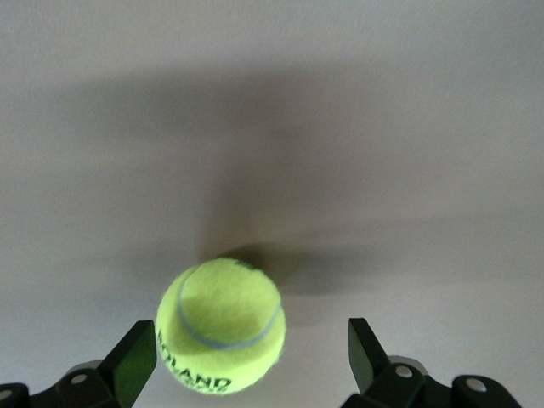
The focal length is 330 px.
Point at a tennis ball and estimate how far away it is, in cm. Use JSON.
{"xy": [219, 325], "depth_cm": 14.8}
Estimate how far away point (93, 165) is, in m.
0.17
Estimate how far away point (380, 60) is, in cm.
13.5
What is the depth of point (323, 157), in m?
0.16
